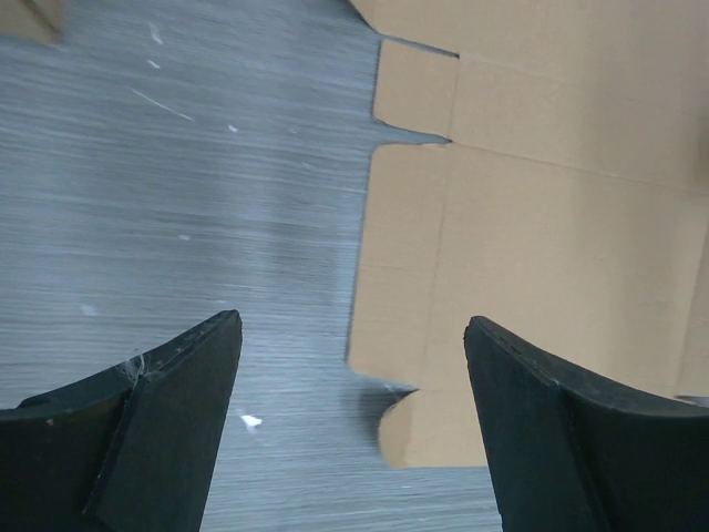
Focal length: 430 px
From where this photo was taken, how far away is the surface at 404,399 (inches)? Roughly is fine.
12 inches.
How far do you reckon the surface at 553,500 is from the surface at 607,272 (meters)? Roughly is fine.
0.32 meters.
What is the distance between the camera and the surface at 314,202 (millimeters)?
284 millimeters.
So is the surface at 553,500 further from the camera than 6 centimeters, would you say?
Yes.
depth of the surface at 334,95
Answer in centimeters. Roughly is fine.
28 centimeters.
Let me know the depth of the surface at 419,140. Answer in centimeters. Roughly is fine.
30 centimeters.
